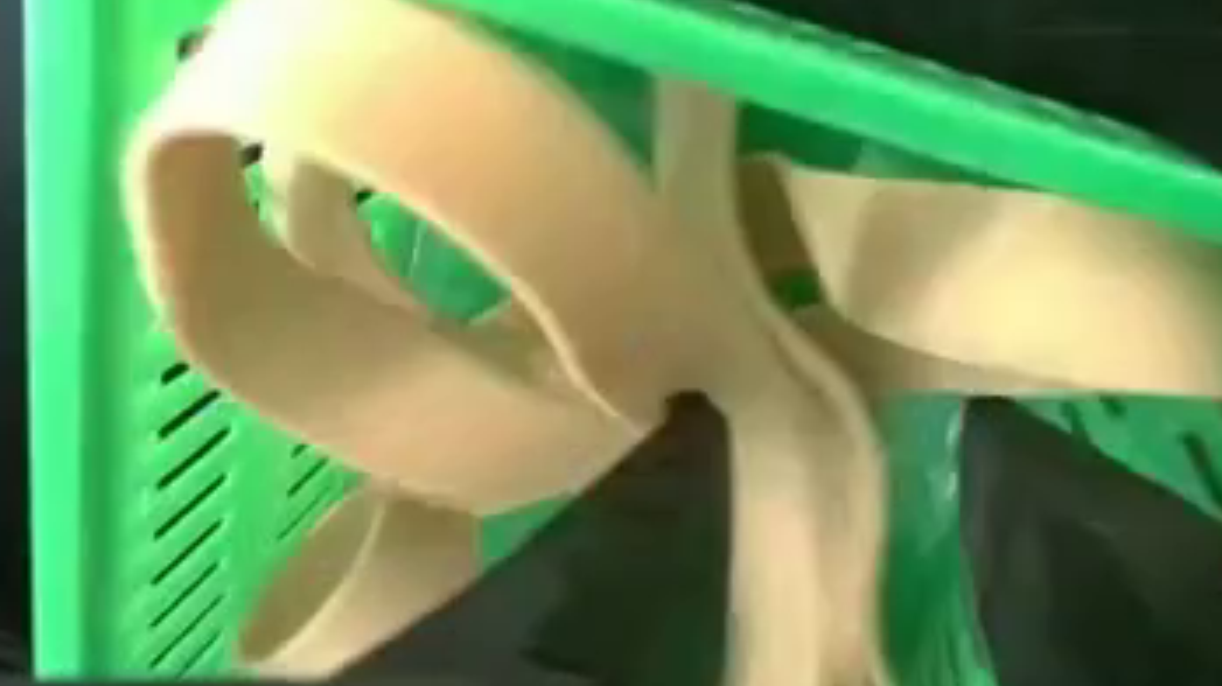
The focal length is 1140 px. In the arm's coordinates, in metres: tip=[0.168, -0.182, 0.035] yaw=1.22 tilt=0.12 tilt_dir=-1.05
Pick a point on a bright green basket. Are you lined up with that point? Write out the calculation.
Bright green basket: pixel (180, 495)
Going straight down, the gripper lands at: (850, 405)
Error right in the image: about -0.069 m
Error up in the image: about -0.010 m
Image right, in the arm's axes = (cos(yaw), sin(yaw)) = (cos(1.22), sin(1.22)) = (0.344, 0.939)
Image up, in the arm's axes = (-sin(yaw), cos(yaw)) = (-0.939, 0.344)
Move = error right * image right + error up * image up = -0.069 * (0.344, 0.939) + (-0.010) * (-0.939, 0.344) = (-0.014, -0.068) m
Target = tip + move = (0.168, -0.182) + (-0.014, -0.068) = (0.154, -0.250) m
Length of the move = sqrt((-0.014)^2 + (-0.068)^2) = 0.069 m
Lined up (within 0.02 m)? 0.069 >= 0.02, so no
